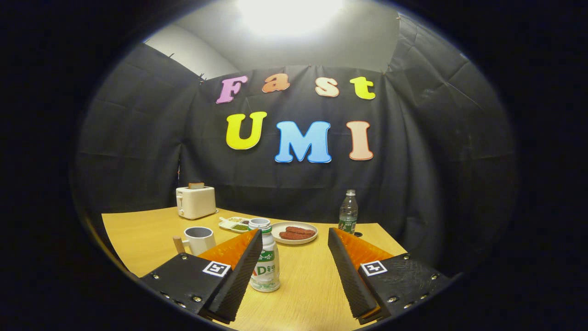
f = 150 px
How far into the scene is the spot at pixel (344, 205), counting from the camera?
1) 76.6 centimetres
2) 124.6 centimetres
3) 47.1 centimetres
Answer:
3) 47.1 centimetres
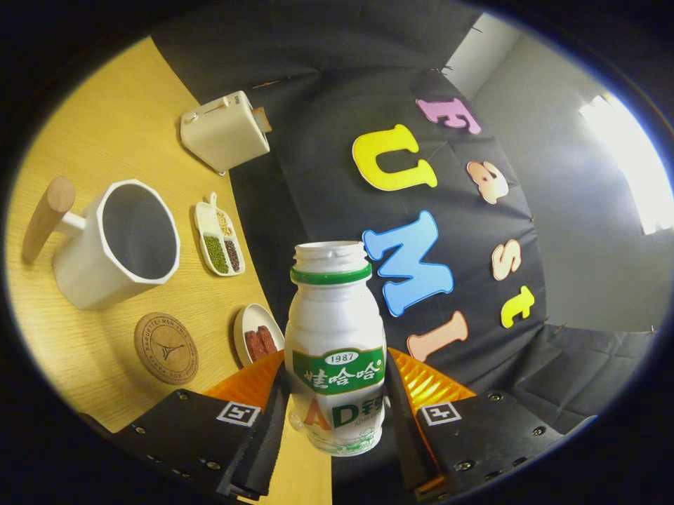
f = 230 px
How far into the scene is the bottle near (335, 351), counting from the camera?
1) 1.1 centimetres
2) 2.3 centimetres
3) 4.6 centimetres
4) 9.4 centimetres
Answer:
4) 9.4 centimetres
